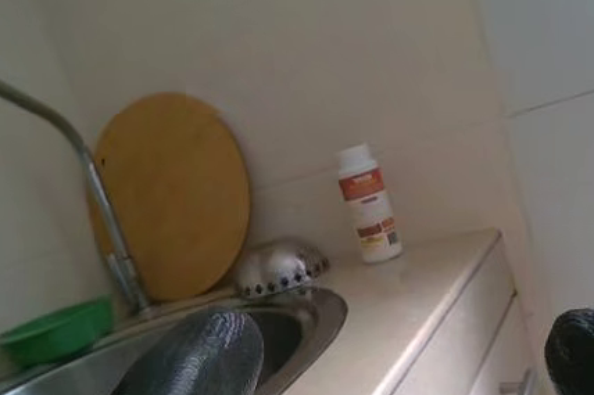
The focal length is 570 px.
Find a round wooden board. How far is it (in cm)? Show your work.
Pixel: (171, 165)
Opposite edges: (144, 99), (216, 282)
Apparent size = √((216 - 144)² + (282 - 99)²) = 197 px
Actual size ≈ 28.0 cm
Depth = focal length · actual size / apparent size = 570 · 28.0 / 197 = 81.0 cm
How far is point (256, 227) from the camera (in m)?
0.777
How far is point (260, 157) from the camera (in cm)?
75.2
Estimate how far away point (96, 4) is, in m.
0.795
